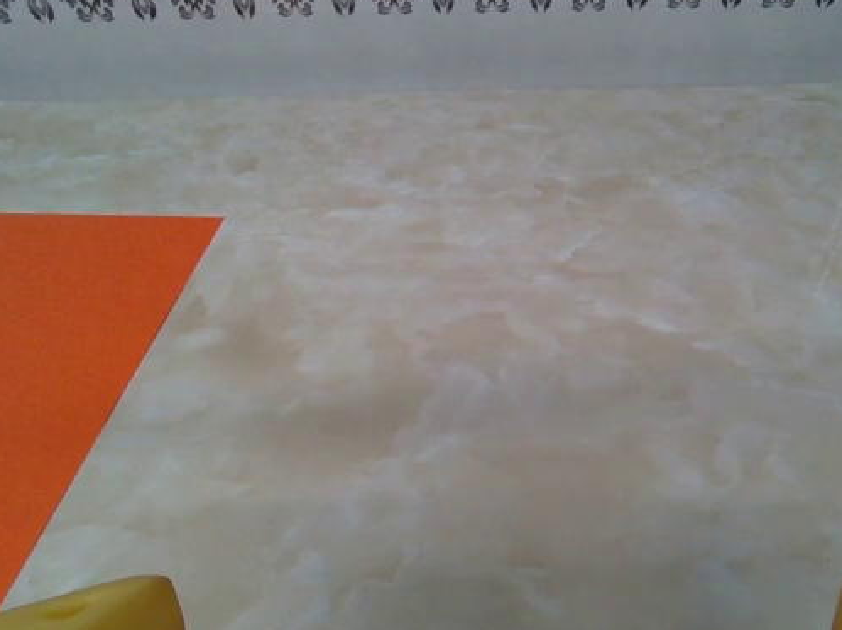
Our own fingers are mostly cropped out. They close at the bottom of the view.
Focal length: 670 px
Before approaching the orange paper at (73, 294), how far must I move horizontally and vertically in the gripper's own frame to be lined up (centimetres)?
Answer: It's 18 centimetres to the left and 2 centimetres down in the gripper's frame.
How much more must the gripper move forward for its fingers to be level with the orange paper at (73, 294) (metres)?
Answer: 0.19 metres from the fingertips.
